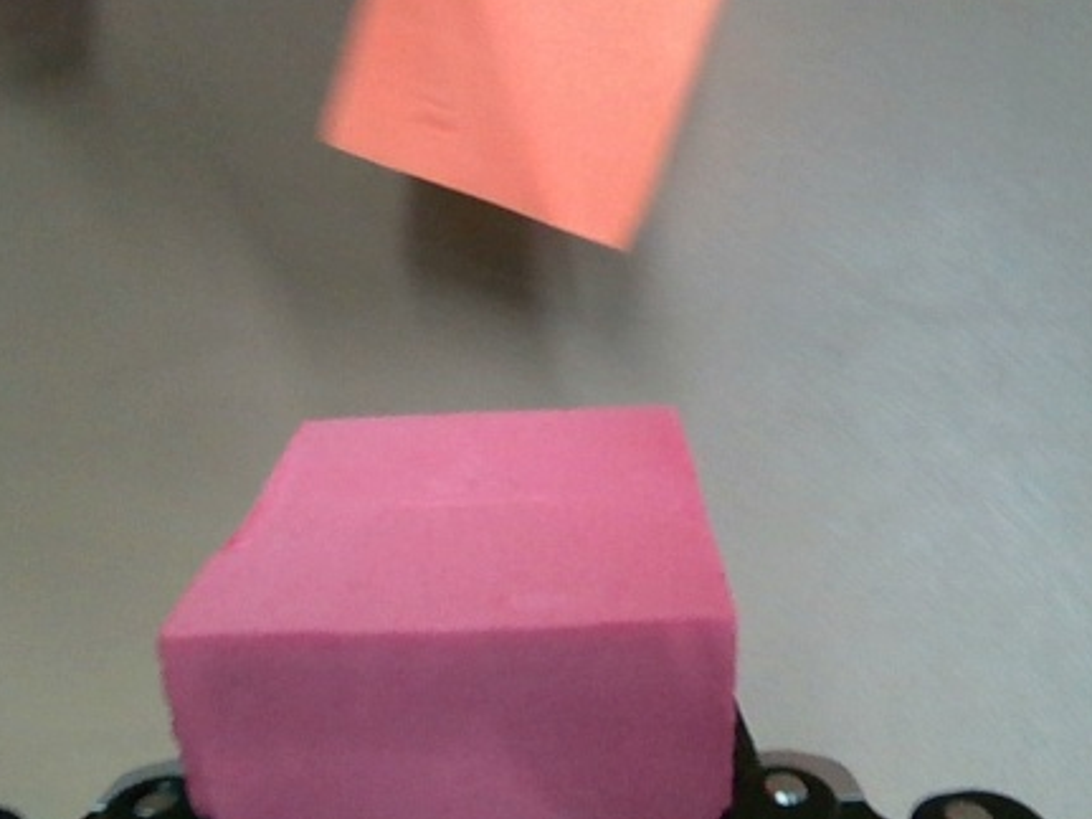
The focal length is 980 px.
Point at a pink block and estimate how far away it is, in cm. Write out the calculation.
Location: (447, 670)
Edge pixels: (165, 673), (733, 673)
Size in pixels = 733 - 165 = 568 px
Real size ≈ 5.8 cm
Depth = focal length × real size / size in pixels = 980 × 5.8 / 568 = 10.0 cm
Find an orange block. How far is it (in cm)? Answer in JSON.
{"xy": [533, 24], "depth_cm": 17.8}
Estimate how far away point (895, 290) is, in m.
0.24
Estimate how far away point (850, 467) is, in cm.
25.3
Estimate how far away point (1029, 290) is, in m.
0.24
